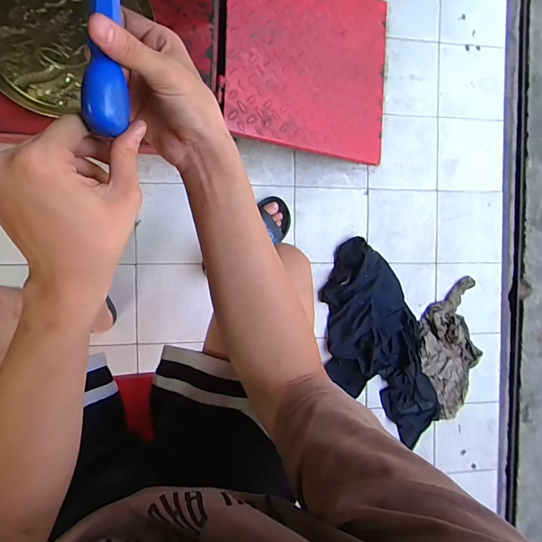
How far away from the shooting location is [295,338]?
349 millimetres

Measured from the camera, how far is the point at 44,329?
25.1 centimetres

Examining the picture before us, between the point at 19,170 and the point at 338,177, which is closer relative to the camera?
the point at 19,170

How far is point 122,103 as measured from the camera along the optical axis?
0.251 metres

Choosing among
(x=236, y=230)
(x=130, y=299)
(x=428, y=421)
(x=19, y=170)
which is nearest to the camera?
(x=19, y=170)

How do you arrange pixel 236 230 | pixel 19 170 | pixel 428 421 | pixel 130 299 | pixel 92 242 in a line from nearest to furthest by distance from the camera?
1. pixel 19 170
2. pixel 92 242
3. pixel 236 230
4. pixel 130 299
5. pixel 428 421

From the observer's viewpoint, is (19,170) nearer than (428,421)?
Yes

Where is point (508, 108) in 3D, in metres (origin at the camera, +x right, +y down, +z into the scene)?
(0.670, -0.459, 1.035)

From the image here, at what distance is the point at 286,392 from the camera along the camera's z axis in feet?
1.111

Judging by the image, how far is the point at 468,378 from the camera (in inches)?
40.46

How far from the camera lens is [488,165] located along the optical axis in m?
1.058

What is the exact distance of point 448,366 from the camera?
1.012 m

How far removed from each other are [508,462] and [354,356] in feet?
2.011

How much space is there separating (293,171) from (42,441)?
0.808 m

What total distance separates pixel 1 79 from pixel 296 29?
1.945ft

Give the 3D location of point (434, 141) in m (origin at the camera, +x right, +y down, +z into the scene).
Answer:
(0.446, -0.354, 1.002)

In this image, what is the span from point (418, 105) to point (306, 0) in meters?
0.395

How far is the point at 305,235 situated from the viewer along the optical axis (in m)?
0.955

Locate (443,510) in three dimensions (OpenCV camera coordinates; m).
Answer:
(0.108, 0.149, 0.229)

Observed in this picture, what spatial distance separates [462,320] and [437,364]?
144mm

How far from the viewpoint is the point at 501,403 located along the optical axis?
41.89 inches

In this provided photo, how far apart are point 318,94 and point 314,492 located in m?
0.842

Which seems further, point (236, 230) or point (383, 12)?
point (383, 12)
